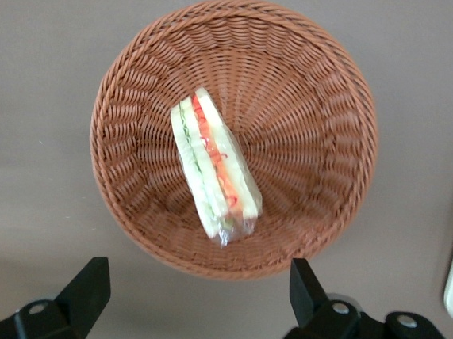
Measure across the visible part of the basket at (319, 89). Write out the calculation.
True span ≈ 28.9 cm
Opposite edges: (105, 202), (361, 74)
Span in the image = √((361 - 105)² + (202 - 74)²) = 286 px
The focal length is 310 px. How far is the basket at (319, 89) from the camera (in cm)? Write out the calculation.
Depth = focal length × true span / span in the image = 310 × 28.9 / 286 = 31.3 cm
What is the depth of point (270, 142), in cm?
35.2
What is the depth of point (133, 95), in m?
0.325
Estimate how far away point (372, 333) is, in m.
0.098
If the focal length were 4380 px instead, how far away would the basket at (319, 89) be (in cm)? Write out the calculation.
Depth = focal length × true span / span in the image = 4380 × 28.9 / 286 = 442.6 cm
